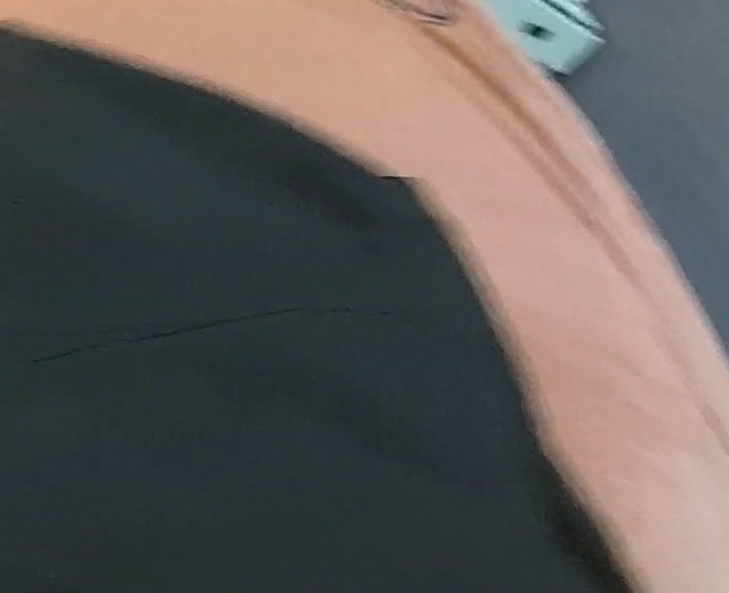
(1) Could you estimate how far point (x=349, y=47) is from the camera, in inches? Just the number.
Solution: 21.5
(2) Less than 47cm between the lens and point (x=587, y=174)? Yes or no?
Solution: No
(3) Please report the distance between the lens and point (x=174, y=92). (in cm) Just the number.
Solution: 37.6
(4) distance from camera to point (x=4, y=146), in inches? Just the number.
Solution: 11.0
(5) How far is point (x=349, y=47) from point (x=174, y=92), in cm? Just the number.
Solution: 21.6
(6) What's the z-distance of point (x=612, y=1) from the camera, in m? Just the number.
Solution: 1.563
